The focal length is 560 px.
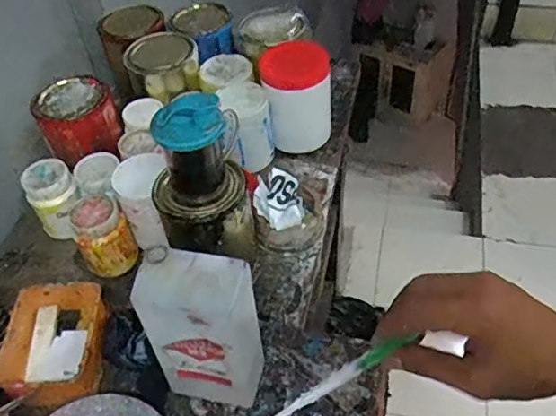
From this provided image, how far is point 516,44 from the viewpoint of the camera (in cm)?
237.7

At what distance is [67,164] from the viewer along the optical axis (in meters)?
0.78

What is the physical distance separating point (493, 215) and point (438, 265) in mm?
246

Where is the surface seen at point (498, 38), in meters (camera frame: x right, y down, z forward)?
(0.929, -0.718, 2.378)

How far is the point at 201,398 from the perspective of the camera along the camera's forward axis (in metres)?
0.62

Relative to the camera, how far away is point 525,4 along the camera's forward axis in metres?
2.26

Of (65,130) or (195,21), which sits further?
(195,21)

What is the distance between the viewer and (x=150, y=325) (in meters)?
0.52

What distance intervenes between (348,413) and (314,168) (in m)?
0.38

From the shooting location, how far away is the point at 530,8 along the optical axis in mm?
2274

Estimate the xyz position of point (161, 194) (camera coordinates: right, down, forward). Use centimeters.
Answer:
(-13.2, -1.6, 63.7)

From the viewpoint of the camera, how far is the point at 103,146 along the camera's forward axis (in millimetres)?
781

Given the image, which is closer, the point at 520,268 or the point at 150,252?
the point at 150,252

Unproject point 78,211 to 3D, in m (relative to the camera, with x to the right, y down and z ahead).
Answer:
(-0.246, 0.004, 0.697)

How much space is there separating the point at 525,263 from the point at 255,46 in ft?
3.93

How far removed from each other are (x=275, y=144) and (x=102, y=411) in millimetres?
464

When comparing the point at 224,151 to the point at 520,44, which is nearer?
the point at 224,151

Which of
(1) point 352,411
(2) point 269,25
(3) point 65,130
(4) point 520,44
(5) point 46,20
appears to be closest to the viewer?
(1) point 352,411

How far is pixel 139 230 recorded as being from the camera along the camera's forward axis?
741mm

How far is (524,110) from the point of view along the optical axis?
2.04 meters

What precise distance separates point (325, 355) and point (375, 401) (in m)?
0.07

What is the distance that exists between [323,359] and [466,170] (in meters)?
1.86

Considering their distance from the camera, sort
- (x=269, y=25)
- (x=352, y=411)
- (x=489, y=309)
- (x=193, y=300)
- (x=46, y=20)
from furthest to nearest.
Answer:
(x=46, y=20) > (x=269, y=25) > (x=352, y=411) > (x=193, y=300) > (x=489, y=309)
